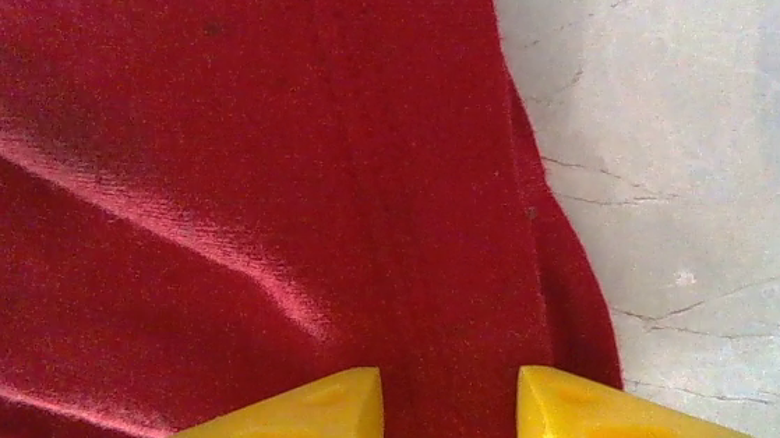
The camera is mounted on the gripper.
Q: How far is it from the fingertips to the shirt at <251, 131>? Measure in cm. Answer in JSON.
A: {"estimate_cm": 5.4}
